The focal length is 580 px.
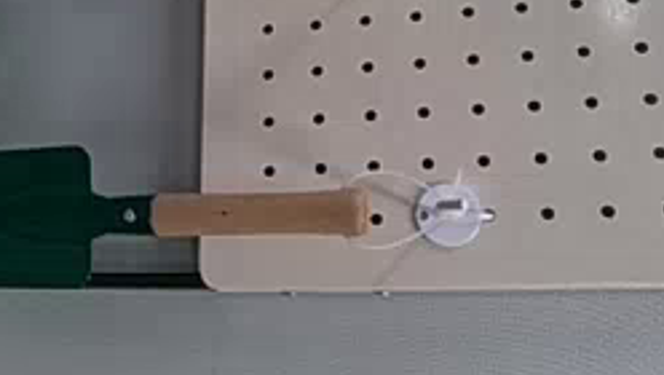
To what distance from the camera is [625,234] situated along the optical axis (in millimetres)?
312

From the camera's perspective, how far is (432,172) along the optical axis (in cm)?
32.2

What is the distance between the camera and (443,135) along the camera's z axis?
325 millimetres

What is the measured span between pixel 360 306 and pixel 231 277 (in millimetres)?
76

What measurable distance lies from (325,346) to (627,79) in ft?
0.72

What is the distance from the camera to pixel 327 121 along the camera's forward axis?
33.0 centimetres

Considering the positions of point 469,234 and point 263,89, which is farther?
point 263,89

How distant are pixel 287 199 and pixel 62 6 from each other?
0.27 m

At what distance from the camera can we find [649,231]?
0.31 meters

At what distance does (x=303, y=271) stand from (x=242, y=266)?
0.03m

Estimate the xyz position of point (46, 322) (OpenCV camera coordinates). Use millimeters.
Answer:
(-177, 85, 347)

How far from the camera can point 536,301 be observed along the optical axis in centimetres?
33.5

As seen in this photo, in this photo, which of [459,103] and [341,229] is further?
[459,103]

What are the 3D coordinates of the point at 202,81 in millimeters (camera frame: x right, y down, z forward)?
(-85, -69, 368)

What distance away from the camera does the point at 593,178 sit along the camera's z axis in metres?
0.32

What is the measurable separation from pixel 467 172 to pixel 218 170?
137mm

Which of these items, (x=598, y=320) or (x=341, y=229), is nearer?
(x=341, y=229)

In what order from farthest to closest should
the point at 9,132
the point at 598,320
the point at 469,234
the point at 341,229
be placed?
the point at 9,132 → the point at 598,320 → the point at 469,234 → the point at 341,229

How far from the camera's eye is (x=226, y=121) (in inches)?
13.11

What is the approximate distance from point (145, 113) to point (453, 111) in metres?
0.19

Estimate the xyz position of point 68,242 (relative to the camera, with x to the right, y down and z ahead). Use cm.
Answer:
(-11.5, 2.4, 24.2)

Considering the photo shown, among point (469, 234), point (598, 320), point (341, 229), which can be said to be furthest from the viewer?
point (598, 320)

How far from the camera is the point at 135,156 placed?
1.187 feet
